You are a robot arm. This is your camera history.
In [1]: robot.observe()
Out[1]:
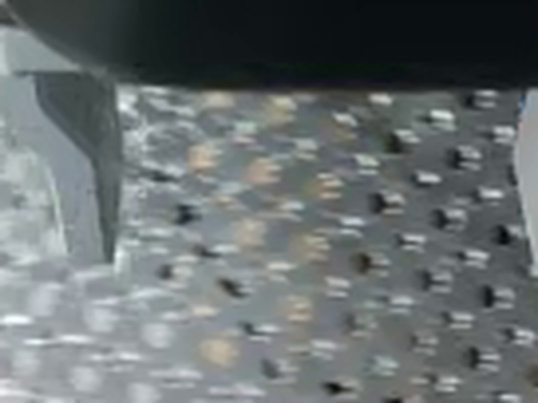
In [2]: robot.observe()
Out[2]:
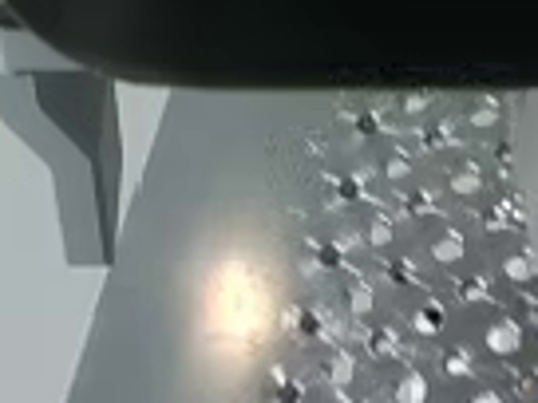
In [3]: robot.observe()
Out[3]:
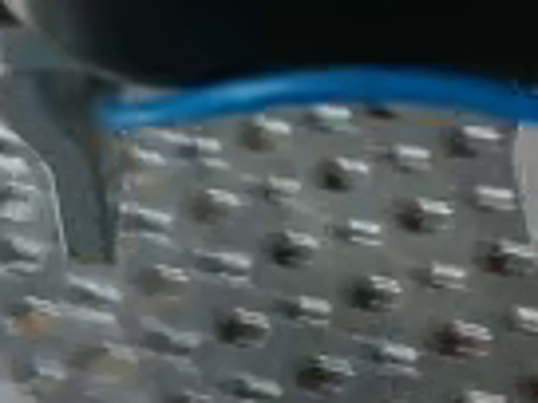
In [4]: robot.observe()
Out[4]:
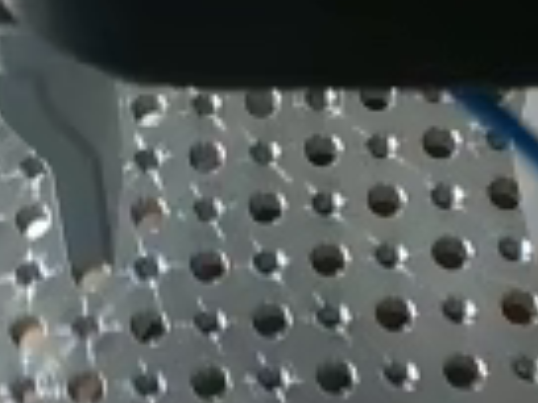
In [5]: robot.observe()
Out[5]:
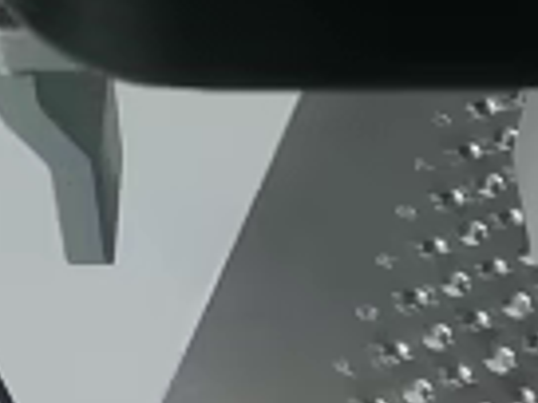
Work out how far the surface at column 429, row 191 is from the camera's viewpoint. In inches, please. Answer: About 15.9 in.
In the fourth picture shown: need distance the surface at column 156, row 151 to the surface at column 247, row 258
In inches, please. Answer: About 1.4 in.
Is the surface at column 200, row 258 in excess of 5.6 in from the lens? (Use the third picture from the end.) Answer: Yes.
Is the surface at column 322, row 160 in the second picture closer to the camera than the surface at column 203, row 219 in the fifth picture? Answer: Yes.
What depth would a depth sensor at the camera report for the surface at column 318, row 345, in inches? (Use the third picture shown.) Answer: About 9.7 in.
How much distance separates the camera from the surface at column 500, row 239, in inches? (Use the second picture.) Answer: About 12.8 in.
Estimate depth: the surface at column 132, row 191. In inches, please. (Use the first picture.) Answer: About 15.2 in.
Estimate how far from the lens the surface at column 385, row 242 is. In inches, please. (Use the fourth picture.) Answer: About 11.0 in.
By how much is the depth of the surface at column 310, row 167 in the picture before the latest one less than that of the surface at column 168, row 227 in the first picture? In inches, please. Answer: 3.8 in.
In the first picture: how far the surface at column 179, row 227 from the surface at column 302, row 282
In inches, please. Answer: About 1.7 in.
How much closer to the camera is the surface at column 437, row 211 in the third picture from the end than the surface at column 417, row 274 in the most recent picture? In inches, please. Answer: 5.3 in.
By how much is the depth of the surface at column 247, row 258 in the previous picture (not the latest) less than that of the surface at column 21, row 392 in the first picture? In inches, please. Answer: 4.1 in.
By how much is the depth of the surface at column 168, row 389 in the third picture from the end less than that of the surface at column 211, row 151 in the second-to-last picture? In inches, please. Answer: 2.0 in.
